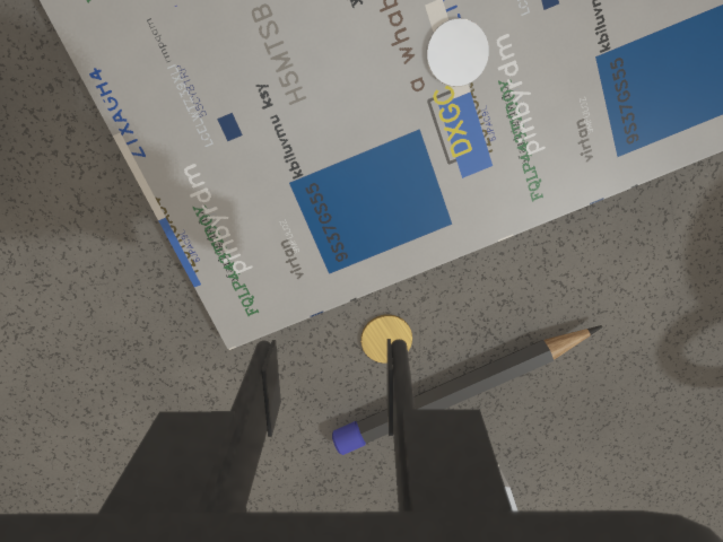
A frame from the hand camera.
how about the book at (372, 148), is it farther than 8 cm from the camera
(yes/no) Yes
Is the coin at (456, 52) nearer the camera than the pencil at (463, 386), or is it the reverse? That's the coin.
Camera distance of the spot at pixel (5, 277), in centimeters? Estimated at 19.1 cm.
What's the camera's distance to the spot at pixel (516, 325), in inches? Its depth is about 8.5 in.
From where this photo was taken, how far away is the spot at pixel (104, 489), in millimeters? Somewhere near 222 mm.
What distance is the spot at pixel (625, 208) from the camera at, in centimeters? Looks like 20.5 cm.
